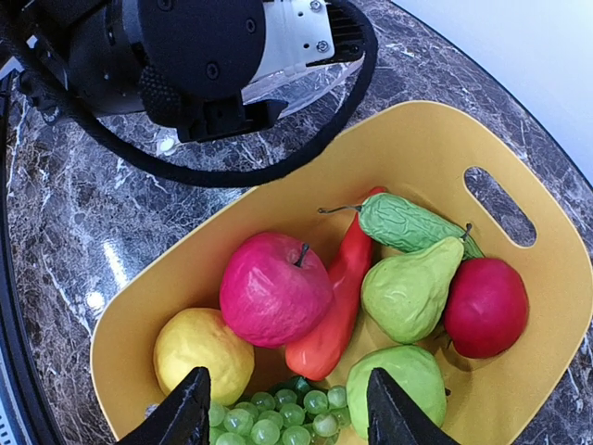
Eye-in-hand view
Input: The yellow basket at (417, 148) on the left side of the tool?
Output: No.
Input: What forward distance along the gripper's axis separates the fingertips from the yellow round fruit? (Unit: cm) Round it. Spell it out.
Output: Eight centimetres.
Input: How much farther forward along the approach axis is the food at (486, 312) than the fingertips? (Unit: cm) Round it. Spell it out.
Output: Eight centimetres.
Input: What's the distance from my viewpoint to the yellow basket? (Unit: cm) Round it. Spell it out.
Output: Twenty-four centimetres.
Input: Going by the picture from the wrist, should the gripper shift up or shift down to point at the yellow basket?
Output: Up.
Input: What lateral correction lines the TCP up with the food at (486, 312)? (Unit: cm) Round it. Spell it out.
Output: Fourteen centimetres right.
Input: Can you confirm the yellow round fruit lies to the right of the end effector?
Output: No.
